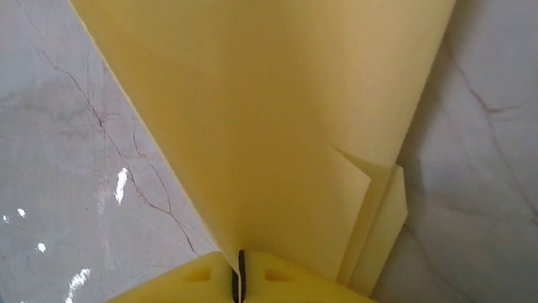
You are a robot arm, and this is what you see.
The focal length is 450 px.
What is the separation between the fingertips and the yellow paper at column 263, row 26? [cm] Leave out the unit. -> 5.1
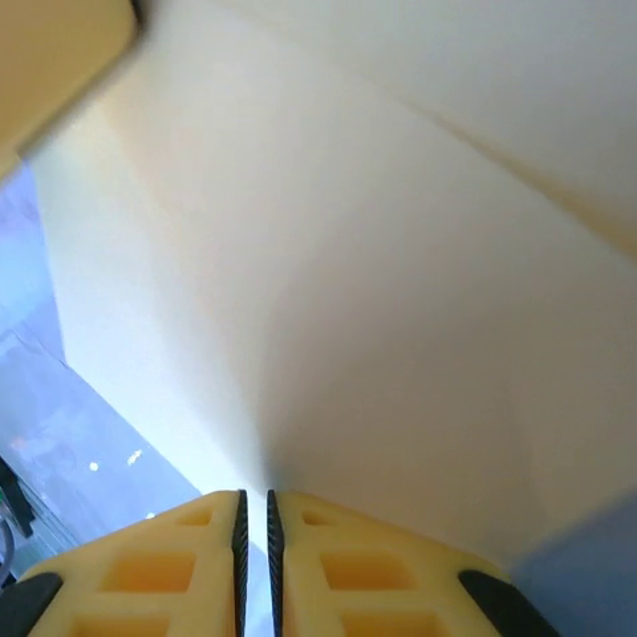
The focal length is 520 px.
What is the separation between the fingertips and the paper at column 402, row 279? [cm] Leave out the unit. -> 5.8
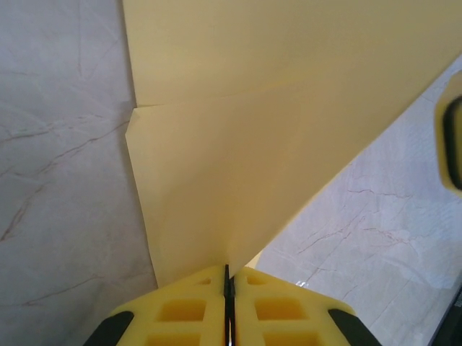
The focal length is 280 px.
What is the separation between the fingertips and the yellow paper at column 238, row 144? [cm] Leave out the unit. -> 4.7
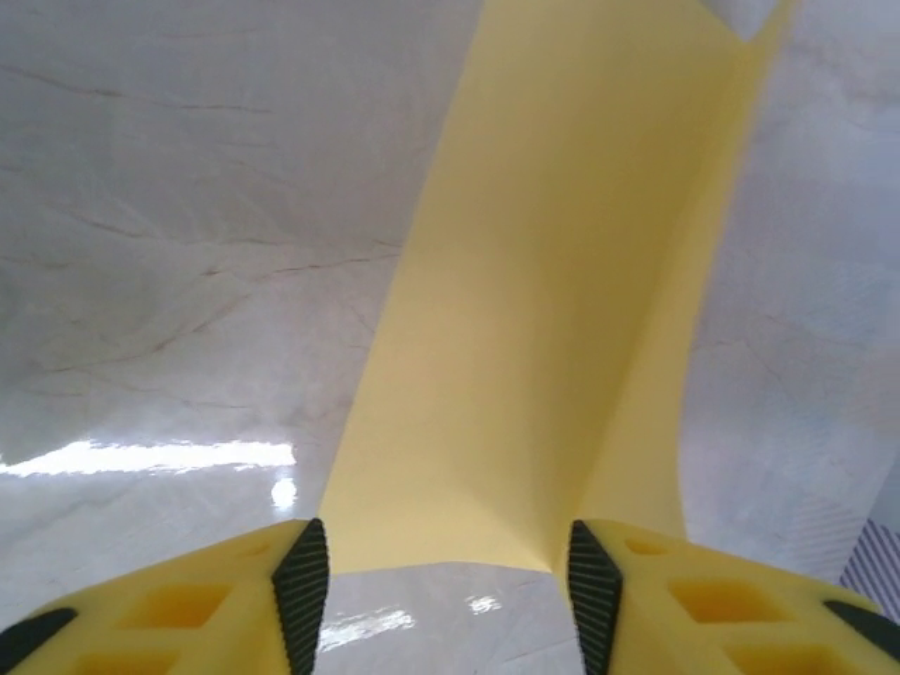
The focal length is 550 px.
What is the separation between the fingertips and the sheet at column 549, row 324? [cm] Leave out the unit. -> 10.0
